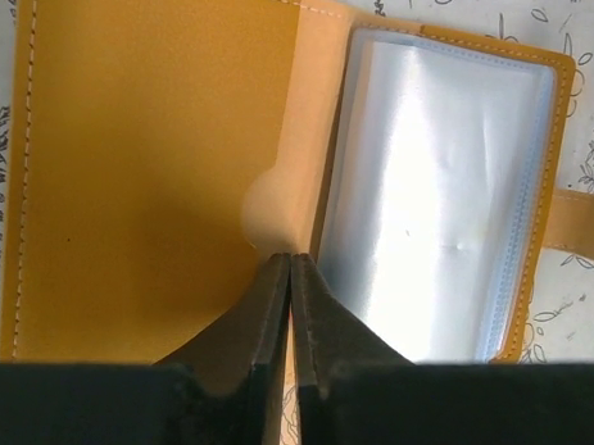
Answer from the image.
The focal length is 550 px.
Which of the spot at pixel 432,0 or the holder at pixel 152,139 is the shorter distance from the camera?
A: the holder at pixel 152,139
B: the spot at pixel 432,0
A
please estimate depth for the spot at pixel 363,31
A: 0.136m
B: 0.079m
A
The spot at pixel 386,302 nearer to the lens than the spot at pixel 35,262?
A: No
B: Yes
A
